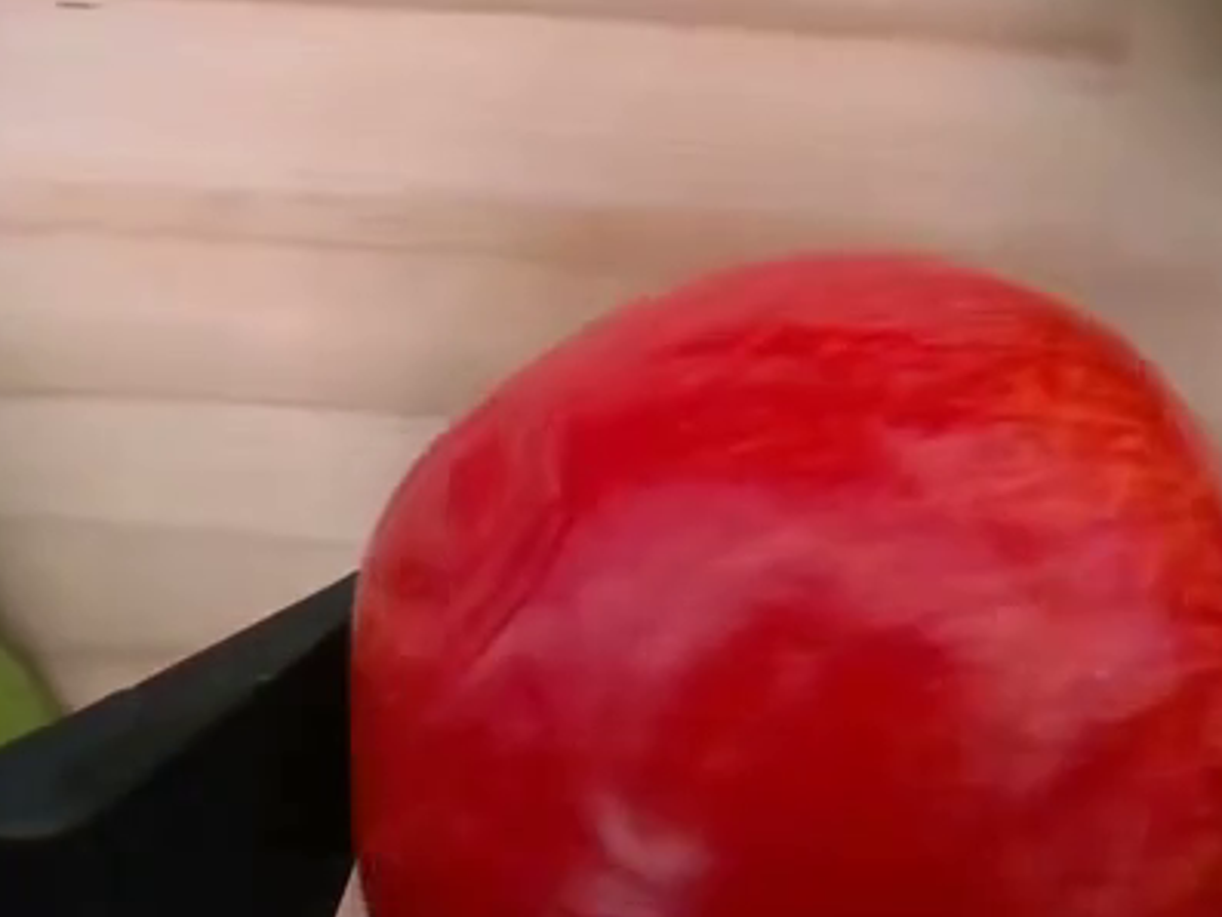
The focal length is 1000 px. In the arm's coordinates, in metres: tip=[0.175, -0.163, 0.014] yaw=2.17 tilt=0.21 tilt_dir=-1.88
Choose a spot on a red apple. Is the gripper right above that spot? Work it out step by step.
Red apple: pixel (835, 641)
Spot straight below the gripper: (782, 594)
Gap right in the picture ≈ 0.005 m
Gap up in the picture ≈ 0.014 m (measured parallel to the ground, though from here the point appears below the landing spot)
Picture right, in the arm's axes = (cos(yaw), sin(yaw)) = (cos(2.17), sin(2.17)) = (-0.564, 0.826)
Picture up, in the arm's axes = (-sin(yaw), cos(yaw)) = (-0.826, -0.564)
Move = gap right × picture right + gap up × picture up = 0.005 × (-0.564, 0.826) + 0.014 × (-0.826, -0.564) = (-0.014, -0.004) m
Target = tip + move = (0.175, -0.163) + (-0.014, -0.004) = (0.161, -0.167) m
Length of the move = √((-0.014)² + (-0.004)²) = 0.015 m
Lined up (within 0.02 m)? 0.015 < 0.02, so yes
